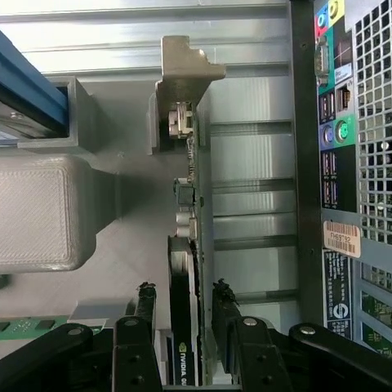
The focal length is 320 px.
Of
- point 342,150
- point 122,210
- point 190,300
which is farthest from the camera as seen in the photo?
point 122,210

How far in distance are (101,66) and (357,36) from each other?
0.503 feet

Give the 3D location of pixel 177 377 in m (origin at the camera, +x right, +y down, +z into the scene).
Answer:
(-0.008, 0.084, 0.146)

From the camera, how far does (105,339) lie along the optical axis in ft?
0.32

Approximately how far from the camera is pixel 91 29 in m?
0.21

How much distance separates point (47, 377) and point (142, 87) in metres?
0.18

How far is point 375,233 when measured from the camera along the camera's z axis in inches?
6.48

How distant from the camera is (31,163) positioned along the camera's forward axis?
7.2cm

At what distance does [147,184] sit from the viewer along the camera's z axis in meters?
0.21

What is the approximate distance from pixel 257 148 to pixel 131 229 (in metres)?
0.10

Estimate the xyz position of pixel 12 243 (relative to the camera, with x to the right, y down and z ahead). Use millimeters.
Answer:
(-43, 11, 72)

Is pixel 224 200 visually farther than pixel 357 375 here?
Yes

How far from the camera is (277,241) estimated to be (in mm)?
231

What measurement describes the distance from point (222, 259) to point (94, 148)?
0.379 feet

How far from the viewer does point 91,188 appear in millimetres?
84

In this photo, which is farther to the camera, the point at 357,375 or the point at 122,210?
the point at 122,210

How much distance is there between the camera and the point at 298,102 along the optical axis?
0.691ft

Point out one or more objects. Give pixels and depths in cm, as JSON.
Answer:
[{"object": "gpu", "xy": [185, 246], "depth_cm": 14.8}]
